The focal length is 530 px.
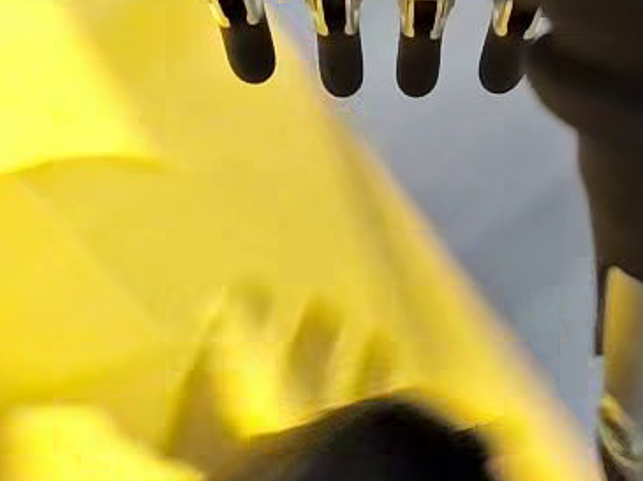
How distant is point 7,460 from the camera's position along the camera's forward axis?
90mm

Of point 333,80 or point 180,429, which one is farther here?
point 333,80

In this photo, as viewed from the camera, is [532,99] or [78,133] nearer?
[78,133]

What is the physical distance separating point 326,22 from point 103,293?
8.5 centimetres

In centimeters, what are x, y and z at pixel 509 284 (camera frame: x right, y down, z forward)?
(19.5, 4.5, 53.1)

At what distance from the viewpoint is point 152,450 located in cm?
10.6

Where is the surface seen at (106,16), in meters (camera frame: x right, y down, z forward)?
(-0.059, -0.063, 0.157)

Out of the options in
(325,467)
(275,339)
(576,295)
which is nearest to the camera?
(325,467)

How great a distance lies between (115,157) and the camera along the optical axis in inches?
5.61

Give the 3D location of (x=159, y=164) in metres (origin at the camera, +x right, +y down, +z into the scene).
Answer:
(-0.044, -0.021, 0.155)

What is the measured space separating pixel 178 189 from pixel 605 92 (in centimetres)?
12.6

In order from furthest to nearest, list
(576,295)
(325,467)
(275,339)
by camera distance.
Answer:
1. (576,295)
2. (275,339)
3. (325,467)

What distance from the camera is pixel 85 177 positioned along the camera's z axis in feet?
0.437

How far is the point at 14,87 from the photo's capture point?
13.1 centimetres

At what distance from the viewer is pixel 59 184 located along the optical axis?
0.420ft

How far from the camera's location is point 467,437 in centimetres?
12.1

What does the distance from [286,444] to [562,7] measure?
8.9cm

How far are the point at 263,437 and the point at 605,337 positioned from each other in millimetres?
73

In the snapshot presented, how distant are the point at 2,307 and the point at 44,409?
0.069 feet

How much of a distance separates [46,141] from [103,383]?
0.186ft

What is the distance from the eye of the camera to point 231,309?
0.159 meters

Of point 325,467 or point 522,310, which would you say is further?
point 522,310

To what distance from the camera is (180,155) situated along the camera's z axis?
6.45 inches
